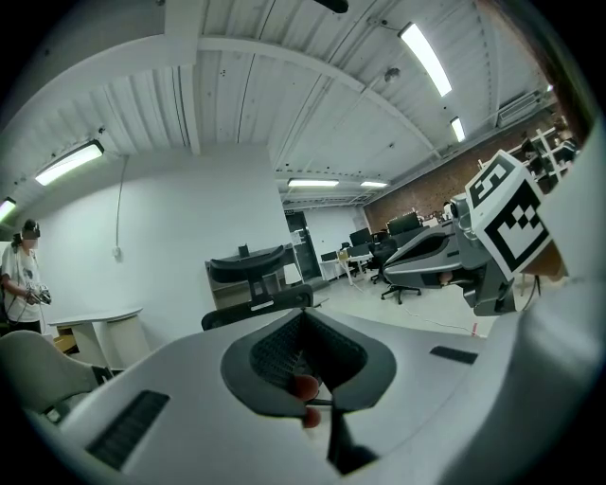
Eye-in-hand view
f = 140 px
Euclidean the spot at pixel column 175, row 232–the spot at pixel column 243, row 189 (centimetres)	88
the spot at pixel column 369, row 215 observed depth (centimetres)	611
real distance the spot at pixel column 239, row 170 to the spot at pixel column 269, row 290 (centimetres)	147
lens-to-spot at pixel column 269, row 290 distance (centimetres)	140
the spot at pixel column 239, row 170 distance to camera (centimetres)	159
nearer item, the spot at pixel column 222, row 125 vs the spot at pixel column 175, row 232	spot at pixel column 175, row 232
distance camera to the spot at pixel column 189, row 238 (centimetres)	119
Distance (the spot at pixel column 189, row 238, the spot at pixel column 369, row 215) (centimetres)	651
